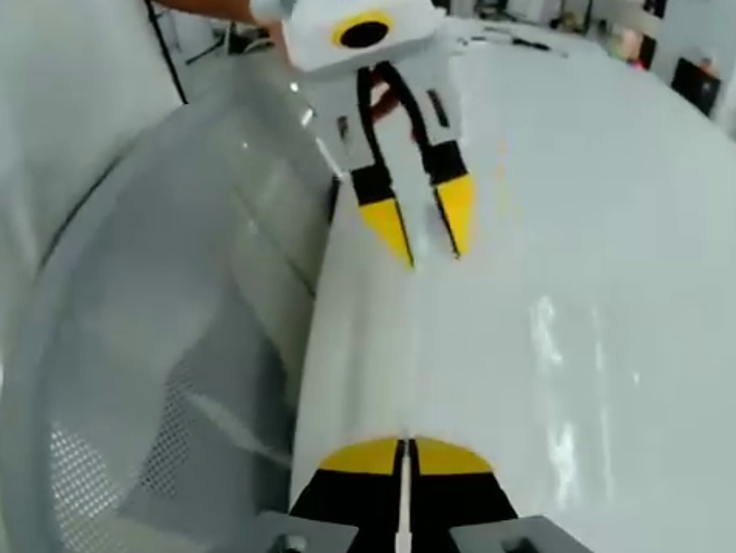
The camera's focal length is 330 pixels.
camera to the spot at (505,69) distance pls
approximately 60.3 cm
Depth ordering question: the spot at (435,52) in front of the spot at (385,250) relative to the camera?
yes
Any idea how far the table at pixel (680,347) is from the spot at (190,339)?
approximately 40.7 cm
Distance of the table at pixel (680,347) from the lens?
approximately 19.6 cm
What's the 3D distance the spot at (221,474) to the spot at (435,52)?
approximately 27.9 cm
